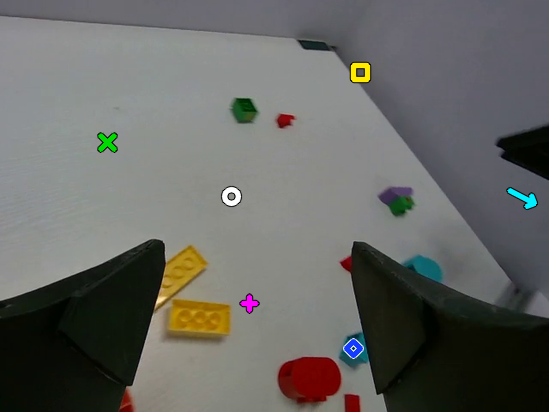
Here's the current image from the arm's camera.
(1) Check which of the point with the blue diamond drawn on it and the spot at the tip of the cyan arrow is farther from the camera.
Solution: spot at the tip of the cyan arrow
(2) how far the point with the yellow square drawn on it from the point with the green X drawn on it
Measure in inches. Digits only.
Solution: 27.4
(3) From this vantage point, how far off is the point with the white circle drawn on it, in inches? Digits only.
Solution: 18.3
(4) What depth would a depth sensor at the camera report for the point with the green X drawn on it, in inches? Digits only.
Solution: 16.4
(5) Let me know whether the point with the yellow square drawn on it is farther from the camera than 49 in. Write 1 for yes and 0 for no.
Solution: 0
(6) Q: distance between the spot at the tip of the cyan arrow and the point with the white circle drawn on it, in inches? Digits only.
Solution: 24.8
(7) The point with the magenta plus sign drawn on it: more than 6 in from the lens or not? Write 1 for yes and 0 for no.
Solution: 1
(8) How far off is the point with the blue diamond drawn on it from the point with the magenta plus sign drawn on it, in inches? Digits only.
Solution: 5.4
